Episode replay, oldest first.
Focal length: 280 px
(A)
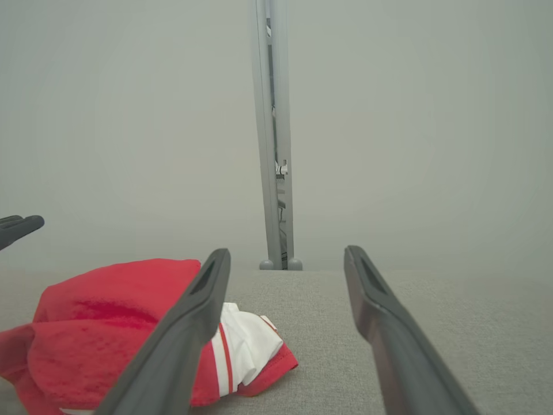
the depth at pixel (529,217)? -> Somewhere near 622 mm.
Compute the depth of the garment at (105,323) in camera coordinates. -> It's roughly 214 mm from the lens.
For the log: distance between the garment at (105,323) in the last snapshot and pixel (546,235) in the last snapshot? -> Just about 869 mm.
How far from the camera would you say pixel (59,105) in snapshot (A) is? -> Pixel (59,105) in snapshot (A) sits about 704 mm away.
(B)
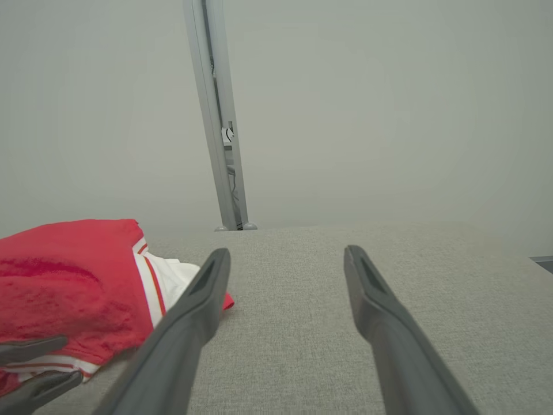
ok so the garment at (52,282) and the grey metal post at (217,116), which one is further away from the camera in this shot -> My answer is the grey metal post.
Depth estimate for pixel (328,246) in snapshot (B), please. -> I'd say 383 mm.
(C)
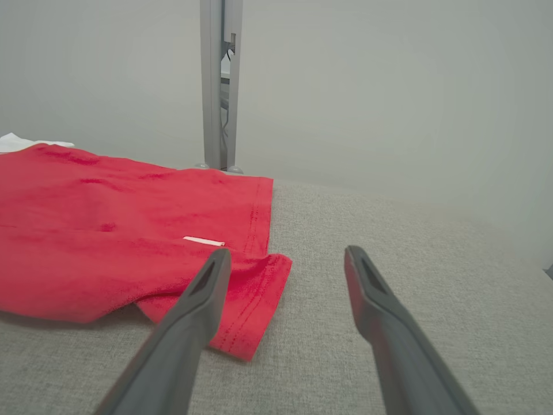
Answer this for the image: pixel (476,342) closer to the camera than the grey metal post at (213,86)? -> Yes.
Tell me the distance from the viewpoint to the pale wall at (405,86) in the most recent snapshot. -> It's about 563 mm away.
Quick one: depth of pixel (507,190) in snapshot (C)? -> Somewhere near 645 mm.
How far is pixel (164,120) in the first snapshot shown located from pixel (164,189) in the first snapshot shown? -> 165 mm
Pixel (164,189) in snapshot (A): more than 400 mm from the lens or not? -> Yes.
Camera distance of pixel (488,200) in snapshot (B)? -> 721 mm from the camera.
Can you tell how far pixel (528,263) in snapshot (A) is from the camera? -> Depth: 646 mm.
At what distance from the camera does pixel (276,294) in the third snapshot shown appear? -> Around 176 mm.
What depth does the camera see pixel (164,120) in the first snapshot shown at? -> About 683 mm from the camera.
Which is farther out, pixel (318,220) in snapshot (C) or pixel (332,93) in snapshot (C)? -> Pixel (332,93) in snapshot (C) lies farther out.
